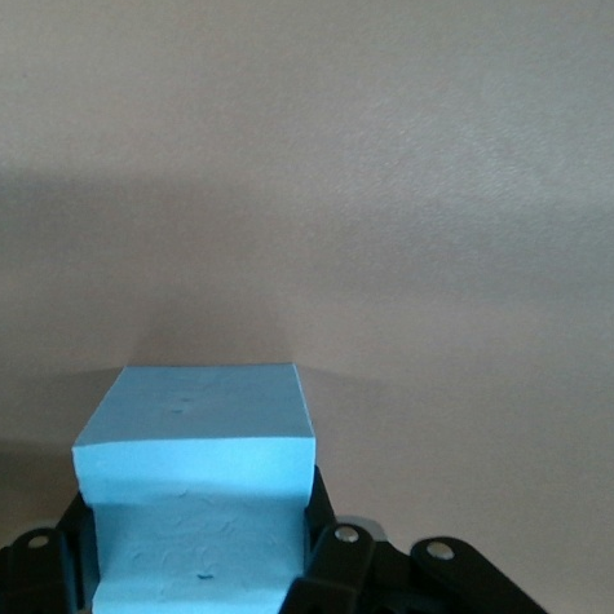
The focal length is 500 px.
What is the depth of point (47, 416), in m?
0.182
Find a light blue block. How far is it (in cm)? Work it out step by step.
Position in the image: (197, 455)
Opposite edges: (80, 488), (310, 488)
Apparent size = 310 - 80 = 230 px
Actual size ≈ 5.8 cm
Depth = focal length × actual size / apparent size = 500 × 5.8 / 230 = 12.6 cm
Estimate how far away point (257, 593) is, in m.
0.129
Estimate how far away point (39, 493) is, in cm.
18.9
